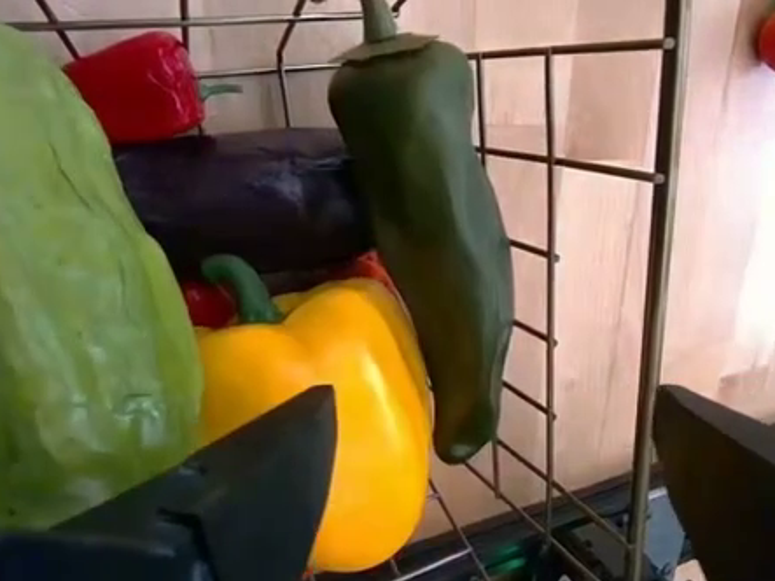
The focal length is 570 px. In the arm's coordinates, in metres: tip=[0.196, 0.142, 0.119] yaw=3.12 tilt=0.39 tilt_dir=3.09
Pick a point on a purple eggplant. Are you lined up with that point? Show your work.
Purple eggplant: at (244, 193)
Spot straight below the gripper: (408, 307)
Offset right in the image: about -0.039 m
Offset up in the image: about 0.030 m
Image right, in the arm's axes = (cos(yaw), sin(yaw)) = (cos(3.12), sin(3.12)) = (-1.000, 0.022)
Image up, in the arm's axes = (-sin(yaw), cos(yaw)) = (-0.022, -1.000)
Move = offset right * image right + offset up * image up = -0.039 * (-1.000, 0.022) + 0.030 * (-0.022, -1.000) = (0.038, -0.031) m
Target = tip + move = (0.196, 0.142) + (0.038, -0.031) = (0.234, 0.111) m
Length of the move = sqrt(0.038^2 + (-0.031)^2) = 0.049 m
Lined up (within 0.02 m)? 0.049 >= 0.02, so no
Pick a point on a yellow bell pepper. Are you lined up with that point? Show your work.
Yellow bell pepper: at (377, 420)
Spot straight below the gripper: (408, 307)
Offset right in the image: about -0.017 m
Offset up in the image: about -0.019 m
Image right, in the arm's axes = (cos(yaw), sin(yaw)) = (cos(3.12), sin(3.12)) = (-1.000, 0.022)
Image up, in the arm's axes = (-sin(yaw), cos(yaw)) = (-0.022, -1.000)
Move = offset right * image right + offset up * image up = -0.017 * (-1.000, 0.022) + (-0.019) * (-0.022, -1.000) = (0.017, 0.019) m
Target = tip + move = (0.196, 0.142) + (0.017, 0.019) = (0.213, 0.161) m
Length of the move = sqrt(0.017^2 + 0.019^2) = 0.025 m
Lined up (within 0.02 m)? 0.025 >= 0.02, so no
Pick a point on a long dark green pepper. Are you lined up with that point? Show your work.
Long dark green pepper: at (425, 221)
Spot straight below the gripper: (408, 307)
Offset right in the image: about 0.002 m
Offset up in the image: about 0.027 m
Image right, in the arm's axes = (cos(yaw), sin(yaw)) = (cos(3.12), sin(3.12)) = (-1.000, 0.022)
Image up, in the arm's axes = (-sin(yaw), cos(yaw)) = (-0.022, -1.000)
Move = offset right * image right + offset up * image up = 0.002 * (-1.000, 0.022) + 0.027 * (-0.022, -1.000) = (-0.003, -0.027) m
Target = tip + move = (0.196, 0.142) + (-0.003, -0.027) = (0.193, 0.115) m
Length of the move = sqrt((-0.003)^2 + (-0.027)^2) = 0.027 m
Lined up (within 0.02 m)? 0.027 >= 0.02, so no
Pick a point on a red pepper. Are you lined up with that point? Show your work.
Red pepper: at (139, 86)
Spot straight below the gripper: (408, 307)
Offset right in the image: about -0.062 m
Offset up in the image: about 0.059 m
Image right, in the arm's axes = (cos(yaw), sin(yaw)) = (cos(3.12), sin(3.12)) = (-1.000, 0.022)
Image up, in the arm's axes = (-sin(yaw), cos(yaw)) = (-0.022, -1.000)
Move = offset right * image right + offset up * image up = -0.062 * (-1.000, 0.022) + 0.059 * (-0.022, -1.000) = (0.061, -0.060) m
Target = tip + move = (0.196, 0.142) + (0.061, -0.060) = (0.257, 0.082) m
Length of the move = sqrt(0.061^2 + (-0.060)^2) = 0.086 m
Lined up (within 0.02 m)? 0.086 >= 0.02, so no
